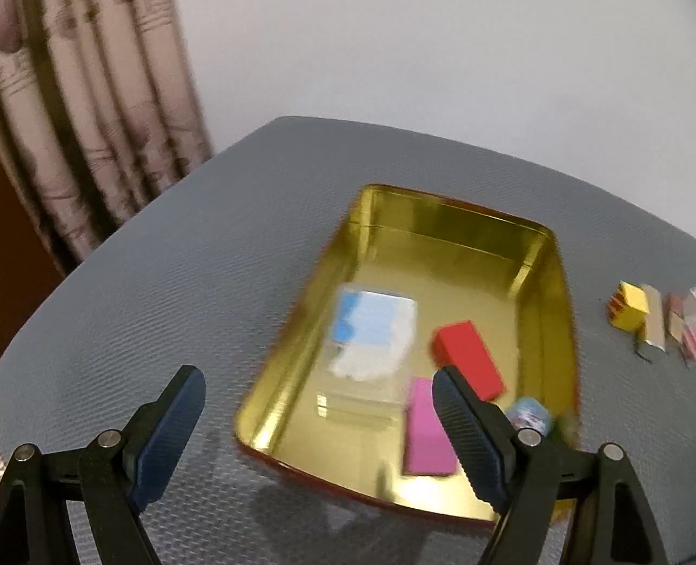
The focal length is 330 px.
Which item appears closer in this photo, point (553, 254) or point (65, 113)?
point (553, 254)

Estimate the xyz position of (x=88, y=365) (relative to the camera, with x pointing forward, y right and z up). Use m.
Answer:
(0.273, -0.274, -0.092)

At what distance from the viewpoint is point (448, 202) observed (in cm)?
34.1

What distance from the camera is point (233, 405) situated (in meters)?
0.26

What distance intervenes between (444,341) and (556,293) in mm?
123

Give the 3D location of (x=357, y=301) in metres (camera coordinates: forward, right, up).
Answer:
(0.278, 0.008, -0.016)

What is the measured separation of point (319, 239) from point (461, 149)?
0.35 m

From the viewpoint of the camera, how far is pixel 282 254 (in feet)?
1.24

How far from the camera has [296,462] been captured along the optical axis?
0.739 feet

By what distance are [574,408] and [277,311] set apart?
27.4 centimetres

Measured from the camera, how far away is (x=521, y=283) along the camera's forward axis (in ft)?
1.11

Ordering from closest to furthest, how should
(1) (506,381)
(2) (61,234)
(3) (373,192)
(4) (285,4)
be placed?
1. (1) (506,381)
2. (3) (373,192)
3. (4) (285,4)
4. (2) (61,234)

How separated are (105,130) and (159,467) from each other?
0.89m

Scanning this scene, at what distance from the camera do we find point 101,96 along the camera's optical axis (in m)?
0.56

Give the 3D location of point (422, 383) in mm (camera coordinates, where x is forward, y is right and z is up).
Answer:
(250, 59, -78)

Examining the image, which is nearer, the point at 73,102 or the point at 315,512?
the point at 315,512

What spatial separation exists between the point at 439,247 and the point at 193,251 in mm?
298

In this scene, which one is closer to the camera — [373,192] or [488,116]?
[373,192]

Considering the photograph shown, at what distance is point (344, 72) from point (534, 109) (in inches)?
14.25

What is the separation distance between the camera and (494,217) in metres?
0.33

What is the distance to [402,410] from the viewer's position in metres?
0.24

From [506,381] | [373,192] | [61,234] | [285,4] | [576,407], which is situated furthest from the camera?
[61,234]

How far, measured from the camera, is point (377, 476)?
0.22 metres
